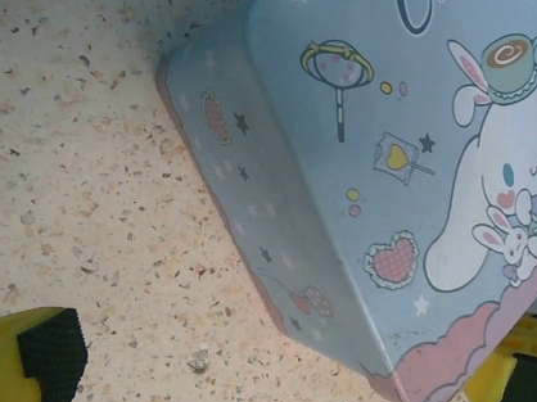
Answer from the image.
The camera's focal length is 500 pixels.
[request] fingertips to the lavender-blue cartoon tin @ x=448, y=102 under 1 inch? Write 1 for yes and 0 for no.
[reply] 0
